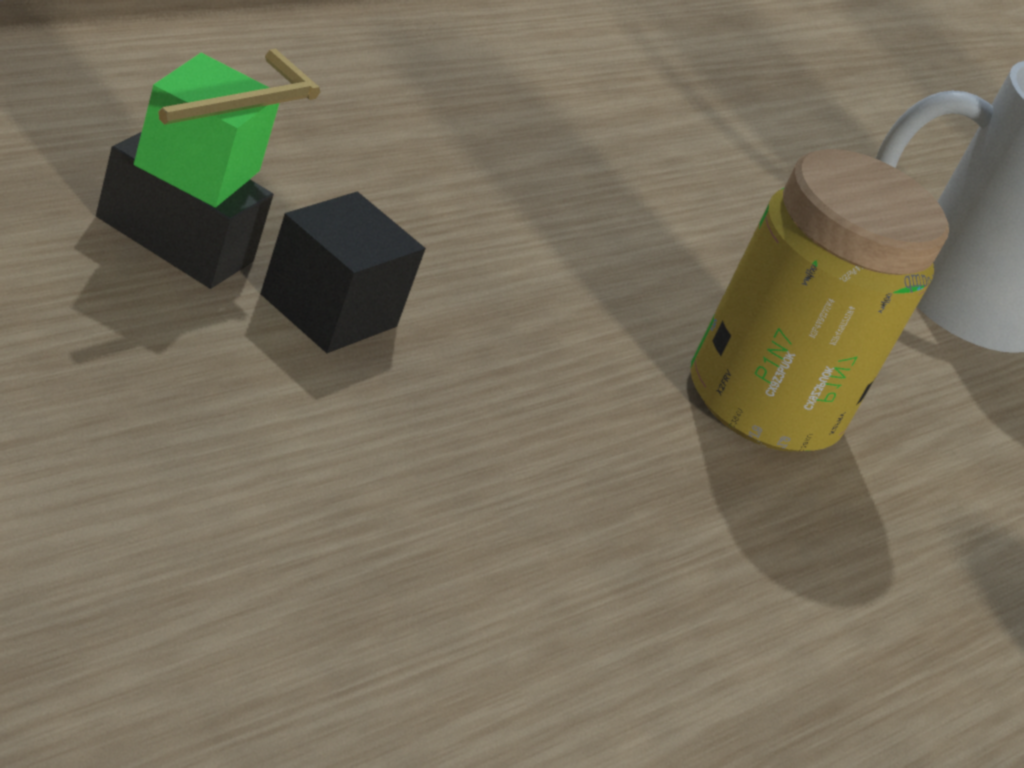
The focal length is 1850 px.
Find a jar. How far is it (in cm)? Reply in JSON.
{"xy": [818, 300], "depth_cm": 67.9}
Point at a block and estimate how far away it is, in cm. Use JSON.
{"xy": [182, 218], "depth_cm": 67.9}
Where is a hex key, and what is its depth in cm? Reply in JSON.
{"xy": [248, 98], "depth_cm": 65.9}
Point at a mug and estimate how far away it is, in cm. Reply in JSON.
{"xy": [978, 217], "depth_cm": 81.7}
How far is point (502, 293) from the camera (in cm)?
74.9
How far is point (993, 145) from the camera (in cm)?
80.7
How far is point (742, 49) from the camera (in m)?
1.007
